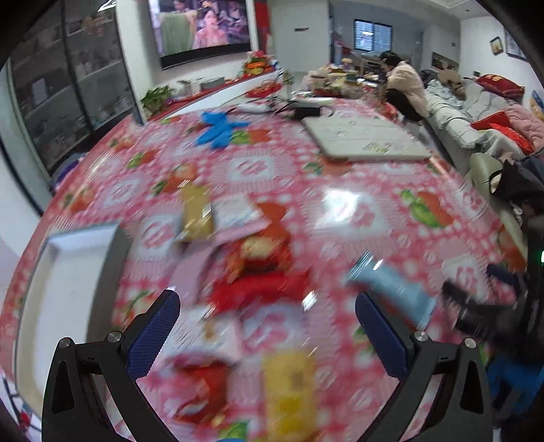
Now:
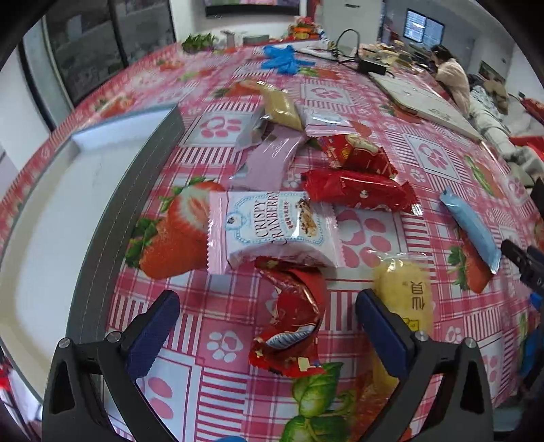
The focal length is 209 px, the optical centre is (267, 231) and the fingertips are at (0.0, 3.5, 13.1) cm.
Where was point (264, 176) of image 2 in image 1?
[183, 292]
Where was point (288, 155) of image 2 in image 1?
[200, 270]
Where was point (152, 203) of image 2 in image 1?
[117, 312]
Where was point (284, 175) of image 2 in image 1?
[199, 287]
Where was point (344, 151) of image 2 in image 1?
[240, 262]
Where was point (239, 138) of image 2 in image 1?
[170, 248]
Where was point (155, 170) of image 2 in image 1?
[114, 285]
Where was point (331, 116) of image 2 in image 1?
[240, 212]
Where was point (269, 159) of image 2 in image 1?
[186, 276]
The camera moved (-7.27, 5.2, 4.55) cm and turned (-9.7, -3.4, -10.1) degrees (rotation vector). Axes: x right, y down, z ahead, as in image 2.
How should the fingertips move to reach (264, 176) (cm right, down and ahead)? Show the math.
Match in image 1: (183, 292)
Lens distortion: too large to triangulate
Estimated depth ≈ 14.3 cm
Right of the camera = (x - centre x) × depth / focal length = (264 - 267) × 14.3 / 209 = -0.2 cm
Down from the camera = (y - centre y) × depth / focal length = (176 - 231) × 14.3 / 209 = -3.8 cm
Offset = (right, down, depth) - fingertips = (-0.2, -3.8, 14.3) - (0.0, 3.5, 13.1) = (-0.2, -7.3, 1.2) cm
Between the fingers? no
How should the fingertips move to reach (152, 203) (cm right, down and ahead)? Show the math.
Match in image 1: (117, 312)
Lens distortion: too large to triangulate
Estimated depth ≈ 14.9 cm
Right of the camera ≈ -9.2 cm
Down from the camera ≈ -2.3 cm
Offset = (right, down, depth) - fingertips = (-9.2, -2.3, 14.9) - (0.0, 3.5, 13.1) = (-9.2, -5.8, 1.8) cm
Between the fingers? no
